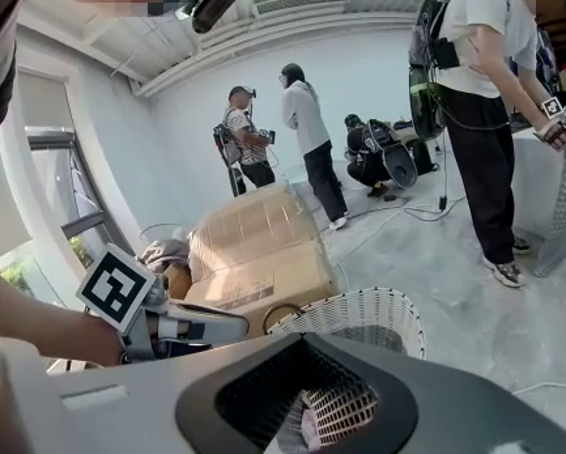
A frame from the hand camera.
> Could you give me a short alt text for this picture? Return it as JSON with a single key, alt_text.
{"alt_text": "Wide-angle view of a bright room with several people, a cardboard box and a white woven basket"}
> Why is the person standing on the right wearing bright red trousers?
The trousers of the person on the right are black, not red.
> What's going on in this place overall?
Several people are in a bright, white-walled room, some wearing backpacks or carrying equipment. Two stand facing each other near the back wall while another crouches near the floor. In the foreground are a cardboard box, a white basket and an arm with a black-and-white square marker at the wrist.
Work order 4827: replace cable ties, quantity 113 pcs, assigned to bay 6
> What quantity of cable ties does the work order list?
113 pcs
> For the point at <408, 122> and the basket located at <373, 310>, whose distance to the camera is larger? Reply in plain English.
Between the point at <408, 122> and the basket located at <373, 310>, the greater distance from the camera belongs to the point at <408, 122>.
